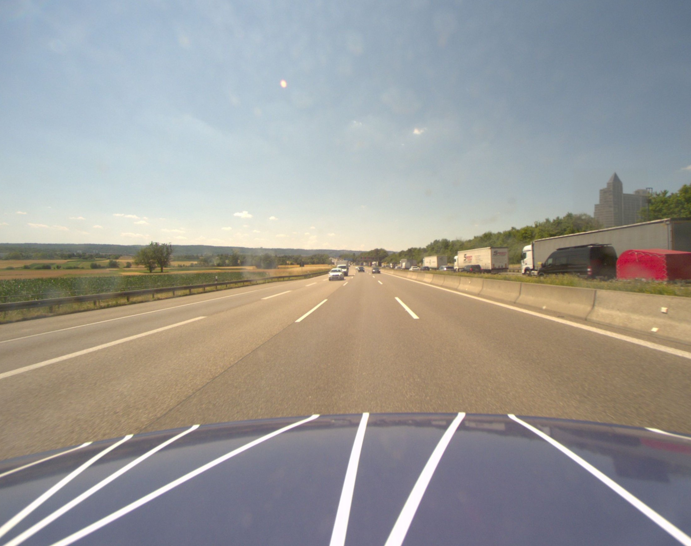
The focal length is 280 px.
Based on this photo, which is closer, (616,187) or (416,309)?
(416,309)

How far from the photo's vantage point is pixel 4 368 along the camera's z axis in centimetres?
611

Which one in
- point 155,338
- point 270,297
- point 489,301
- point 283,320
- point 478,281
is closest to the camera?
point 155,338

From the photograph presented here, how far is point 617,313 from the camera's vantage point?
5996 mm

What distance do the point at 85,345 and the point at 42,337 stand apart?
285 cm

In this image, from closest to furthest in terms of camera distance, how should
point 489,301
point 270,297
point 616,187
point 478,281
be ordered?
1. point 489,301
2. point 478,281
3. point 270,297
4. point 616,187

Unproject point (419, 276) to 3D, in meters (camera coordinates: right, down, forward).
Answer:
(8.20, 0.34, 30.36)

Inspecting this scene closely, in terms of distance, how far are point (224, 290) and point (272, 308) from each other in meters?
15.9

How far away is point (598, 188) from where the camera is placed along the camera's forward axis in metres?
24.6

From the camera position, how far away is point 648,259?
13259mm

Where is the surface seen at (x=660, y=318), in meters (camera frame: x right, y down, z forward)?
(6.11, 0.88, 5.01)

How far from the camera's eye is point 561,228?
55432 millimetres

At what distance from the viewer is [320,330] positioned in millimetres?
7924

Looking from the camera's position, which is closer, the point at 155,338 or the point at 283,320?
the point at 155,338

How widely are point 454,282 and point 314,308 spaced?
10364 mm

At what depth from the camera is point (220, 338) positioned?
7613 mm

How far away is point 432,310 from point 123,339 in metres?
9.48

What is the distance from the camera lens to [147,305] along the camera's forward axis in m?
16.8

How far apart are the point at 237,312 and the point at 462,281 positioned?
12497mm

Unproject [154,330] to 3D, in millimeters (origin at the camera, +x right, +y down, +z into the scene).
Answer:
(-5888, 1777, 9336)

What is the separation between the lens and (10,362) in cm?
646

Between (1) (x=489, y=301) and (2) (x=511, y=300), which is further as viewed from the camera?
(1) (x=489, y=301)

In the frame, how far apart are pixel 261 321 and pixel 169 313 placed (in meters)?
6.17
